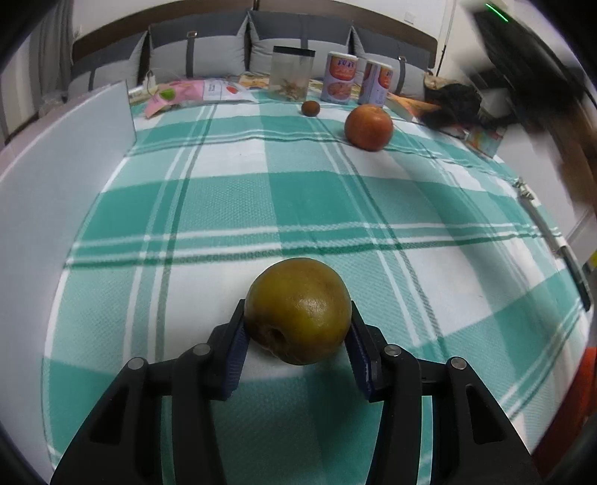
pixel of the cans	column 338, row 83
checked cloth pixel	column 299, row 201
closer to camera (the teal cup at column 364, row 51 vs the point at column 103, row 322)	Not visible
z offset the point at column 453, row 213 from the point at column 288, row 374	11 cm
